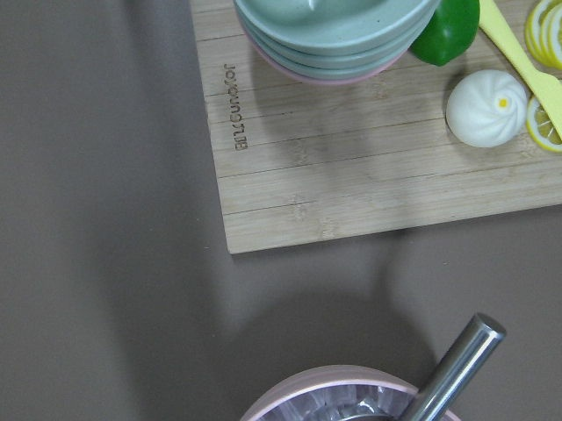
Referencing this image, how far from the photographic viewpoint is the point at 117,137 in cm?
34.8

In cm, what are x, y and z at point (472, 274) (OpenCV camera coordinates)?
(16.7, 5.7, 35.6)

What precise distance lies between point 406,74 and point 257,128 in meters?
0.130

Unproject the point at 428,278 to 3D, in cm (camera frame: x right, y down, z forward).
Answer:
(12.8, 6.1, 35.5)

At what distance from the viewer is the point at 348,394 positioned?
0.276 metres

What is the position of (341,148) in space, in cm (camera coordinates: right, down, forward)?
(4.9, -5.0, 33.5)

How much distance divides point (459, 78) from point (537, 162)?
0.317 feet

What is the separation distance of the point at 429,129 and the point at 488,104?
0.048m

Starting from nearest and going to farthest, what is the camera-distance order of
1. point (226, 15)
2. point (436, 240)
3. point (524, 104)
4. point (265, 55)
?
point (265, 55) → point (524, 104) → point (226, 15) → point (436, 240)

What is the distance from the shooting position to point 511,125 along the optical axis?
1.004ft

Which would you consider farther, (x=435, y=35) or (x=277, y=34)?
(x=435, y=35)

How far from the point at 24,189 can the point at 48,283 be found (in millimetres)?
84

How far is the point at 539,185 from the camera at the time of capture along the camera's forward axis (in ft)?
1.115

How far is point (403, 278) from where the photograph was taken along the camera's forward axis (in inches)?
13.97

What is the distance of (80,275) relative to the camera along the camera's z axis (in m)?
0.351

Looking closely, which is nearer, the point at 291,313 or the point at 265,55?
the point at 265,55

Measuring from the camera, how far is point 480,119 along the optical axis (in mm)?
306

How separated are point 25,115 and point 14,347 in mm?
202

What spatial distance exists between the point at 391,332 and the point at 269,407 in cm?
14.5

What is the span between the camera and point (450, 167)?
0.338m

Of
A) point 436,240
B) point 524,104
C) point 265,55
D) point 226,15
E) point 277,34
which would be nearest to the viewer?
point 277,34

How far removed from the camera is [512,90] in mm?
302
